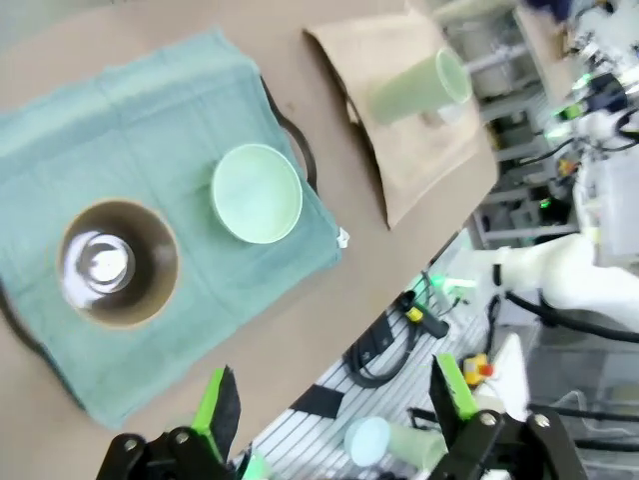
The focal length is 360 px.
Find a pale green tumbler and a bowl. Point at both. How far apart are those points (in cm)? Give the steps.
Pale green tumbler: pixel (435, 82), depth ≈ 46.9 cm
Bowl: pixel (256, 187), depth ≈ 41.6 cm
Offset across the image ≈ 29.5 cm
Depth offset = 46.9 - 41.6 = 5.3 cm
Distance = √(offset across the image² + depth offset²) = √(29.5² + 5.3²) = 30.0 cm
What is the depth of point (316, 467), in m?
0.656
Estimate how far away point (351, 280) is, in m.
0.551
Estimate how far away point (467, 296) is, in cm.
90.1
